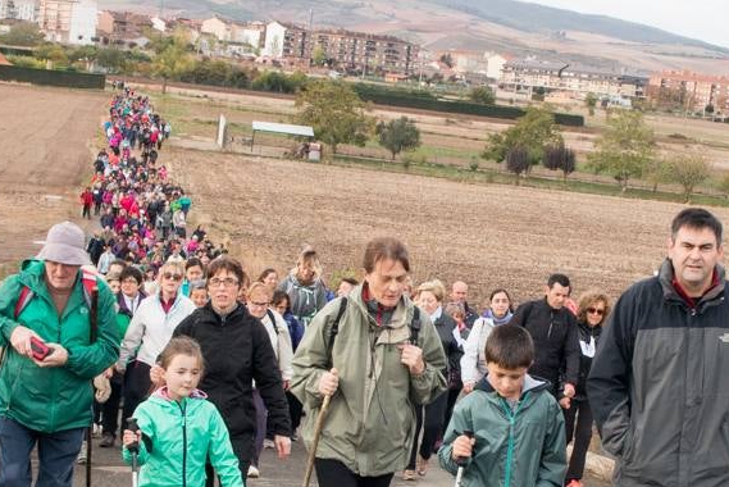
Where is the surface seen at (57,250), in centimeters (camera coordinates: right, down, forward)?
(-145, 4, 844)

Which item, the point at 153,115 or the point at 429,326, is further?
the point at 153,115

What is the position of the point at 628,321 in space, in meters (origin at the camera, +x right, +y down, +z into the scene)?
(1.07, 0.31, 7.00)

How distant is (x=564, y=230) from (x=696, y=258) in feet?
207

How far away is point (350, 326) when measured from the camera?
754 centimetres

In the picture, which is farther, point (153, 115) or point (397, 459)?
point (153, 115)

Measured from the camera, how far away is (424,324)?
7.59 meters

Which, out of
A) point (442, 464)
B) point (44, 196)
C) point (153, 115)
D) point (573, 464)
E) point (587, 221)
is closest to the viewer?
point (442, 464)

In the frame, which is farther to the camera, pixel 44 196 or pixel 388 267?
pixel 44 196

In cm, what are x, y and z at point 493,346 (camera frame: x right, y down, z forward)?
(54, 43, 730)

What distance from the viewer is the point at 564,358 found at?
1340 centimetres

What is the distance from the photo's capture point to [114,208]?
2435 centimetres

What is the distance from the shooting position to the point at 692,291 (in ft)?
22.7

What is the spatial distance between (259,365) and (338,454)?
2100 millimetres

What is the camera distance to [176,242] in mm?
23129

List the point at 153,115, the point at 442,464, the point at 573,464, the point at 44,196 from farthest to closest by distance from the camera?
the point at 44,196 > the point at 153,115 > the point at 573,464 > the point at 442,464

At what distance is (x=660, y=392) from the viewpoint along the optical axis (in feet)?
22.5

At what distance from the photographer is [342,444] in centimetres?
748

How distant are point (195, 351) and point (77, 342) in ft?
2.45

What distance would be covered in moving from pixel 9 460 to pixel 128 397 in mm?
4597

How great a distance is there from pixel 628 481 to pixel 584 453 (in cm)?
695

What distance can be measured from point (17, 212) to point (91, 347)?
143ft

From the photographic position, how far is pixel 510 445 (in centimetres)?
731
